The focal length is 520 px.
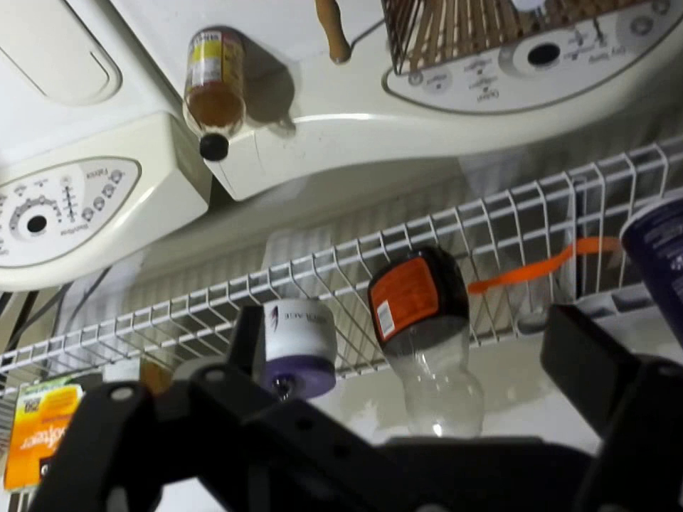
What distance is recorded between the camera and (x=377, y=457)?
84 millimetres

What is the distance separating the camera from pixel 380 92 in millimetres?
659

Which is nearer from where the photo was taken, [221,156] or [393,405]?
[221,156]

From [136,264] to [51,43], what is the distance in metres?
0.499

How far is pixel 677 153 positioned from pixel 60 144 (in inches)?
30.26

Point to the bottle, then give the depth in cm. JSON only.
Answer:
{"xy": [417, 302], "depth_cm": 51.0}

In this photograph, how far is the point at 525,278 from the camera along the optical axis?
1.957 ft

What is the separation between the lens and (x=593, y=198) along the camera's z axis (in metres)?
0.515

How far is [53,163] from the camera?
2.471ft

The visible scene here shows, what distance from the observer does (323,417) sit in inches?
3.70

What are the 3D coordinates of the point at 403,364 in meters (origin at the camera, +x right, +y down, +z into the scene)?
(0.058, 0.102, 0.493)

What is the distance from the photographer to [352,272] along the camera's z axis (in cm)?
59.4

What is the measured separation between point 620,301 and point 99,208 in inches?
27.17

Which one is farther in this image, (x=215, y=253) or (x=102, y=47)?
(x=215, y=253)

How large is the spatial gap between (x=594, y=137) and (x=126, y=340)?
0.687m

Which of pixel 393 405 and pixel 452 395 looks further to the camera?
pixel 393 405

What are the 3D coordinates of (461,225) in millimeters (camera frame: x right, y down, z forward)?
(117, -30, 521)

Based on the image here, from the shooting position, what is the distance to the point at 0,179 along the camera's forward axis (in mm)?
778
